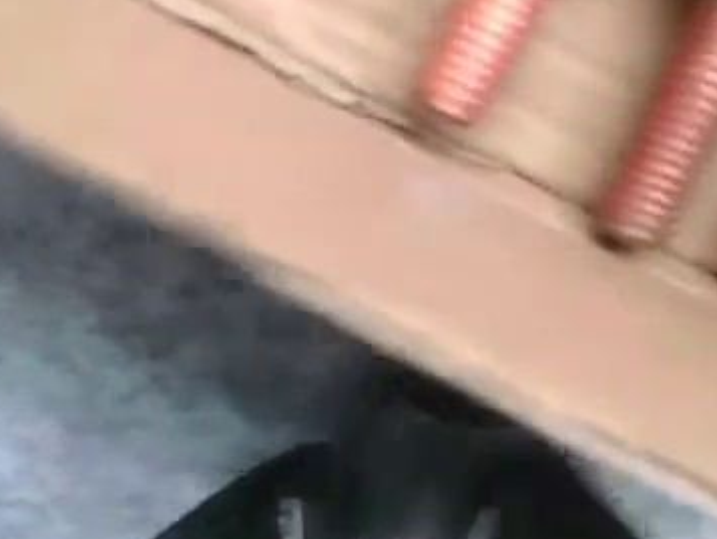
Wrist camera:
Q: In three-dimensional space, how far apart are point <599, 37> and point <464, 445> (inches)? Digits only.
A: 1.8
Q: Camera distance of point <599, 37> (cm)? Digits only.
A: 9.4
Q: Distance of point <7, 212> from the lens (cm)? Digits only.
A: 10.4
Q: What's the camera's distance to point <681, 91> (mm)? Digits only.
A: 89
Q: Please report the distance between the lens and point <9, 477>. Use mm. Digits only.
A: 114
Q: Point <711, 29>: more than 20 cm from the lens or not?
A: nope
